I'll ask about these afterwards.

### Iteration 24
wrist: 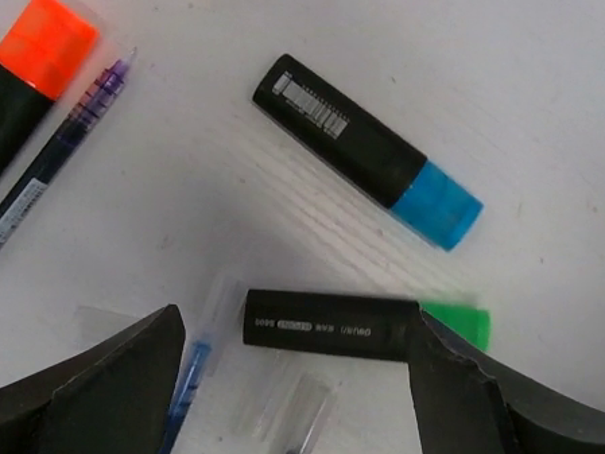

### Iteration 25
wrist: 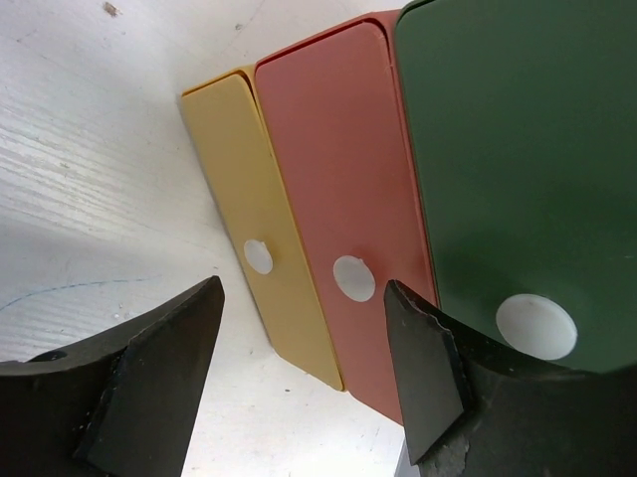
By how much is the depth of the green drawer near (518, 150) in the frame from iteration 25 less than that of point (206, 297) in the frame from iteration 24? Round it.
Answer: 13 cm

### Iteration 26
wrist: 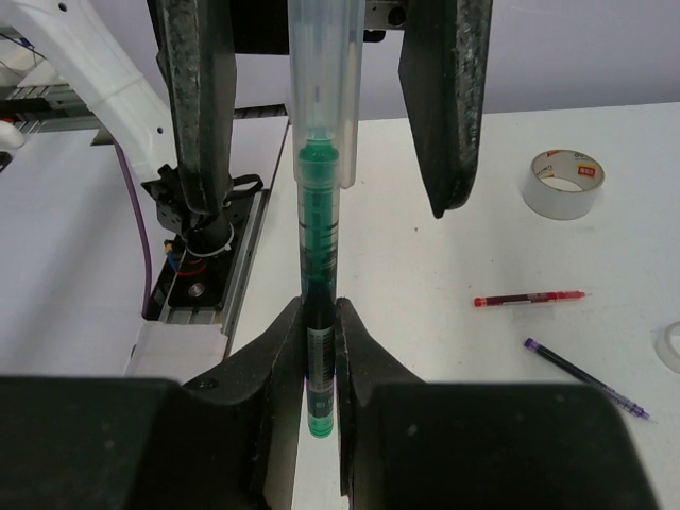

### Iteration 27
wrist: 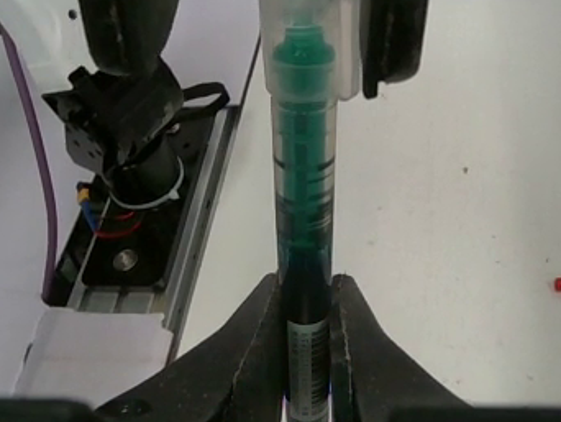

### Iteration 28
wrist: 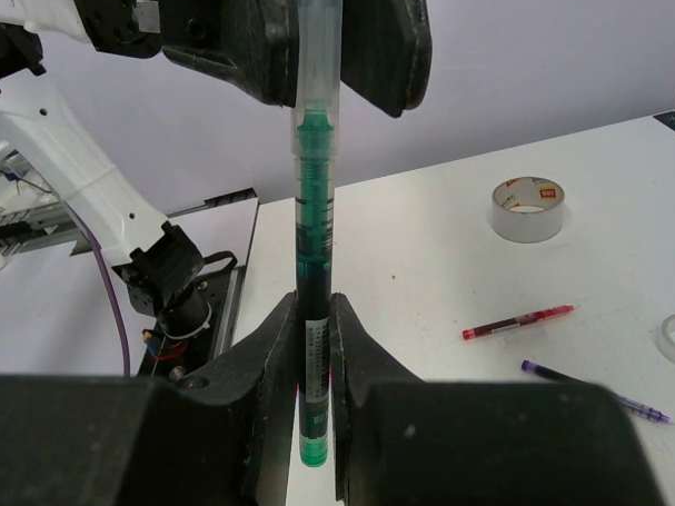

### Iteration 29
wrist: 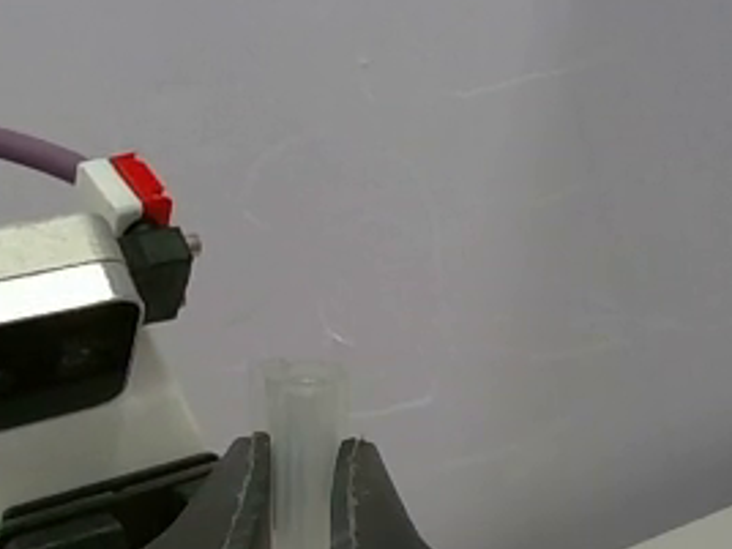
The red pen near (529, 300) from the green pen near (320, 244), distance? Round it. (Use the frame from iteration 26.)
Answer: 41 cm
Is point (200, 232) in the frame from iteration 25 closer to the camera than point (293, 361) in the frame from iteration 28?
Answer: no
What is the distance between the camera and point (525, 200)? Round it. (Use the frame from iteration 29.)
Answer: 71 cm
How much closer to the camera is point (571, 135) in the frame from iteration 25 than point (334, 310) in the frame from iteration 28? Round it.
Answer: 4 cm
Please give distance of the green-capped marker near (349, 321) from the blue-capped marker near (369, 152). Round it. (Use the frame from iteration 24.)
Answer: 7 cm
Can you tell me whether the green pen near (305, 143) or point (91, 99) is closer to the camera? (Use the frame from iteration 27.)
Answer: the green pen near (305, 143)
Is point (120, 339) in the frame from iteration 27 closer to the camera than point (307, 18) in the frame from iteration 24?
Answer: no
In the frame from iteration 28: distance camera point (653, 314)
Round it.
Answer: 43 cm
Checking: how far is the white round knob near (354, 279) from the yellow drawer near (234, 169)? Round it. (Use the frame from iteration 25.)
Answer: 9 cm
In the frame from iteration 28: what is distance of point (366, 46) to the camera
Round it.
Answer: 10 cm
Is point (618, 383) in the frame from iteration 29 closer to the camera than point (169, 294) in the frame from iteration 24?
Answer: no
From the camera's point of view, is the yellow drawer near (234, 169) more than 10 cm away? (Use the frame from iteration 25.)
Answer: yes
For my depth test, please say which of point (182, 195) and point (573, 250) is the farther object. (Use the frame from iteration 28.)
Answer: point (182, 195)
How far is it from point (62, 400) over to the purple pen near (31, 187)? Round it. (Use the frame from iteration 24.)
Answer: 15 cm
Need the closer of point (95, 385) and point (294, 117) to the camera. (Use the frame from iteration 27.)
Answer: point (294, 117)
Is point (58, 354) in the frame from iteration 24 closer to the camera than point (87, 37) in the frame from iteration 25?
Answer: no
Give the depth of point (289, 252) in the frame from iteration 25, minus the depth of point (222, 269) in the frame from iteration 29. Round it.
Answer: -49 cm
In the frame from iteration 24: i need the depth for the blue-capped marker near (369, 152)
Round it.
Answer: 21 cm
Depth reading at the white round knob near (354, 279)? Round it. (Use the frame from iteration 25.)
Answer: 17 cm
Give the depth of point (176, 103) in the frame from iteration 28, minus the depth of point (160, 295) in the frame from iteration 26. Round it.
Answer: 19 cm
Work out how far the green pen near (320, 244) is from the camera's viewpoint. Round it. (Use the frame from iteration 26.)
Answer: 10 cm
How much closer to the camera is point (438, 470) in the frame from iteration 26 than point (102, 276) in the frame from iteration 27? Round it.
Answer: 49 cm
